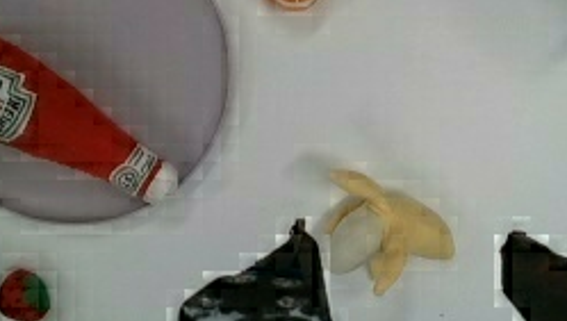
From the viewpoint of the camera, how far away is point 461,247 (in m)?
0.594

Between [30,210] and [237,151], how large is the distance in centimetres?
17.5

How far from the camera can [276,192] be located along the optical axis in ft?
1.946

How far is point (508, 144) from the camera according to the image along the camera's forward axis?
1.940 feet

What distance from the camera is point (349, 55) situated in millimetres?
592

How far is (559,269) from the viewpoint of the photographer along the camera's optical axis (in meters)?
0.155

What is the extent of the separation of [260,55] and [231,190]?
0.382ft

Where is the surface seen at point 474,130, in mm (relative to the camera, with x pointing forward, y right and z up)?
(591, 160, 25)

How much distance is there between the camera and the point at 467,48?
59.1 cm

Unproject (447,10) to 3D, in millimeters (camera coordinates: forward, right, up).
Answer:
(590, 138, 127)

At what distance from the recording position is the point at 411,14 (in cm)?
59.1

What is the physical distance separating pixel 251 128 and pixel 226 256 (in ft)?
0.359

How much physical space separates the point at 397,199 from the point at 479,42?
0.149 meters

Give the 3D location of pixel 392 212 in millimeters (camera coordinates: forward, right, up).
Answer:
(584, 90, -43)

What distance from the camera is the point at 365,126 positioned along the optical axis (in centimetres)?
59.2

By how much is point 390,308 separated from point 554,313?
0.448 meters

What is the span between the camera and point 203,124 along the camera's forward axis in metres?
0.593

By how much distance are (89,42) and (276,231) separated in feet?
0.722
